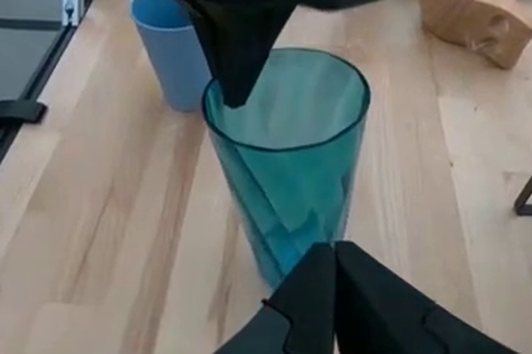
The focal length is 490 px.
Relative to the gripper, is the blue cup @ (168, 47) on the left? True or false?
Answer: True.
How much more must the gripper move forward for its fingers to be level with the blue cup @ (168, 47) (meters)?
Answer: 0.339
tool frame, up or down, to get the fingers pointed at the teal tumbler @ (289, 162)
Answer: down
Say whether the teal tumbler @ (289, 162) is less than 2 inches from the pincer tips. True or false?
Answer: False.
